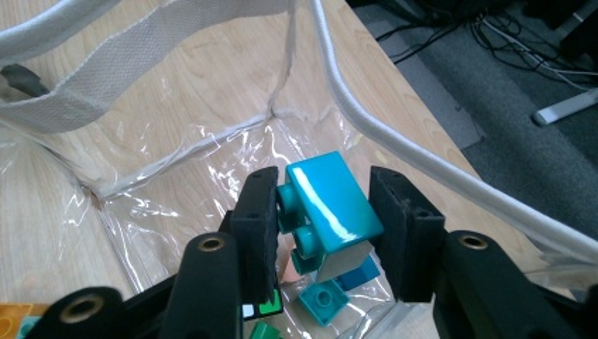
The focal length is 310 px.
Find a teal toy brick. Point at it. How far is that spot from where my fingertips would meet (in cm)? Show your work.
Where the fingertips would meet: at (322, 187), depth ≈ 11.2 cm
Teal toy brick: at (326, 215), depth ≈ 9.0 cm
Ahead = object depth − fingertip depth = 9.0 − 11.2 = -2.2 cm
Right of the fingertips ≈ -0.1 cm
Down from the fingertips ≈ 0.7 cm
Total distance = √(ahead² + right² + down²) = √((-2.2)² + (-0.1)² + 0.7²) = 2.3 cm
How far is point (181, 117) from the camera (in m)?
0.329
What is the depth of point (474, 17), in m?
1.493
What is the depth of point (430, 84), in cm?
129.7
